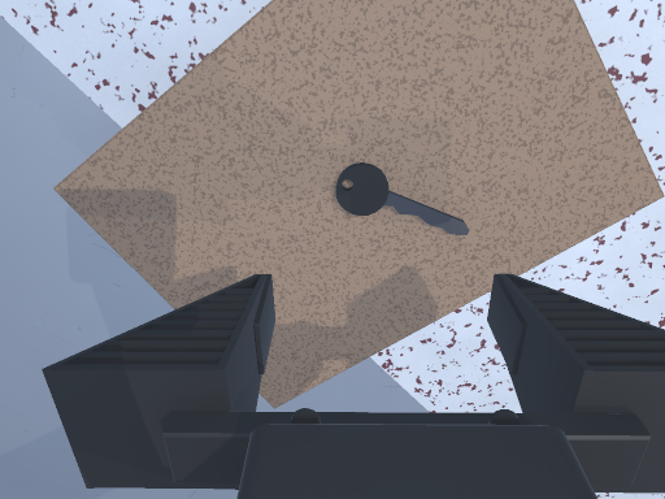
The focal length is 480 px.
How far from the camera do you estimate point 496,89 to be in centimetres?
15.2

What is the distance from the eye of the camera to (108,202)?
0.174 meters

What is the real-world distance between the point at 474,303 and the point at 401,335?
0.073 metres

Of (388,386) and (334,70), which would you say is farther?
(388,386)

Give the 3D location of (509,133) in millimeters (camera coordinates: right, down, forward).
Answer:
(58, -38, 158)

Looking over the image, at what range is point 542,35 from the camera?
14.5 cm

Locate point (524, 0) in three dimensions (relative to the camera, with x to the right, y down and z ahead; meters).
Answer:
(0.056, -0.072, 0.141)

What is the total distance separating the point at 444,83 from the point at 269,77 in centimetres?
5.5

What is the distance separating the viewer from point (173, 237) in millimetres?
179

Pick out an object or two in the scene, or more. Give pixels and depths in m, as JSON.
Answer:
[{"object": "key", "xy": [378, 195], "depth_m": 0.165}, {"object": "box", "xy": [395, 103], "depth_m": 0.155}]

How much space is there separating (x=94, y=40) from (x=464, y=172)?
0.161 meters

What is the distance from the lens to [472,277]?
18.2cm

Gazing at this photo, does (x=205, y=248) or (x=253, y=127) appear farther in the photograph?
(x=205, y=248)

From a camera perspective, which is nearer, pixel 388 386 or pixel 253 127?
pixel 253 127

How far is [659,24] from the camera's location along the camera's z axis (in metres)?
0.192

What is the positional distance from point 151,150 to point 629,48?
191 millimetres

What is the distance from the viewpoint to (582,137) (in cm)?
15.7

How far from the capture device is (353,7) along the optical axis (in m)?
0.143
